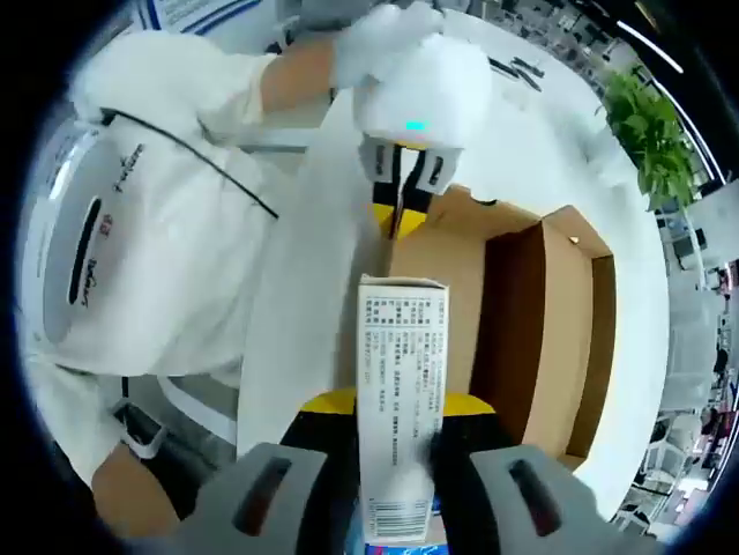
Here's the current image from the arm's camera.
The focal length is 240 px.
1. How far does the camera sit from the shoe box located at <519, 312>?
0.237 m
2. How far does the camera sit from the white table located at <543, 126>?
0.410 m
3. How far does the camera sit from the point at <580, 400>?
0.231 m
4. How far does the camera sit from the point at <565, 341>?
0.215 m
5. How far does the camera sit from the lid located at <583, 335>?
0.239 m
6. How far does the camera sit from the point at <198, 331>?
0.202 m
